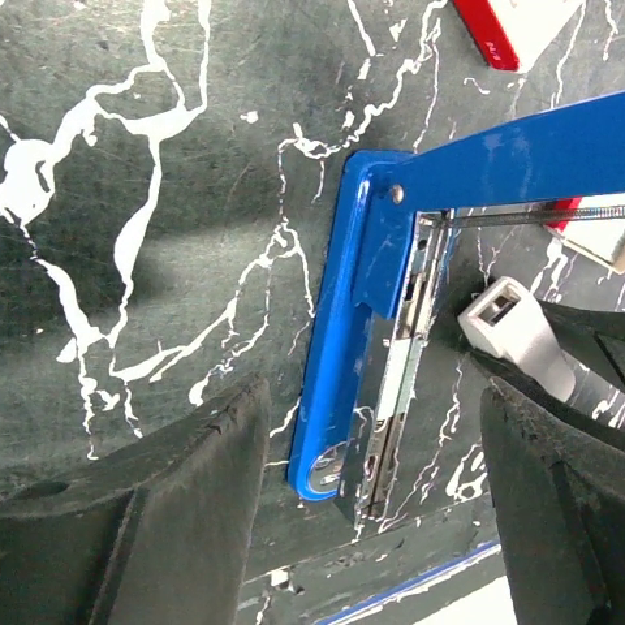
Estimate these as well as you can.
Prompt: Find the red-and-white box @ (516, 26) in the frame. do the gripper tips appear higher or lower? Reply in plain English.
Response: In the frame, the gripper tips appear lower than the red-and-white box @ (516, 26).

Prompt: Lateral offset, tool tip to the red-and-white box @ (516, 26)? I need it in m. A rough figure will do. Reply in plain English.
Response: Seen from the wrist camera, the red-and-white box @ (516, 26) is offset from the fingertips by 0.04 m right.

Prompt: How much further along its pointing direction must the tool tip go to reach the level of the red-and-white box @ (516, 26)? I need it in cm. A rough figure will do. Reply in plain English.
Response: Only counting the approach direction, the red-and-white box @ (516, 26) is forward of the fingertip plane by 10 cm.

